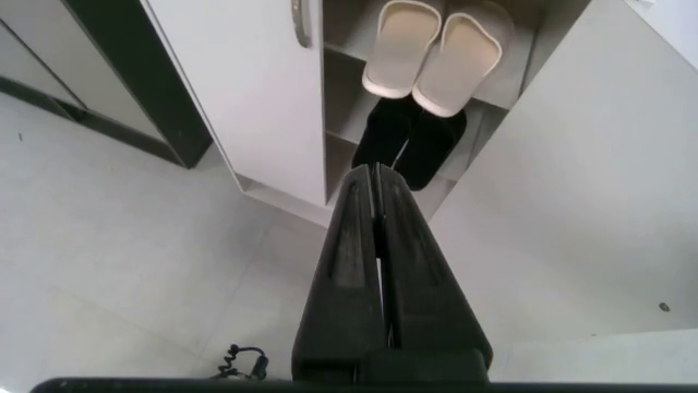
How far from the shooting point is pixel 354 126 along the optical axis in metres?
0.770

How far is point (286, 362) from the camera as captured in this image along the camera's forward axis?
0.882 m

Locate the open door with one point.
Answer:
(567, 197)
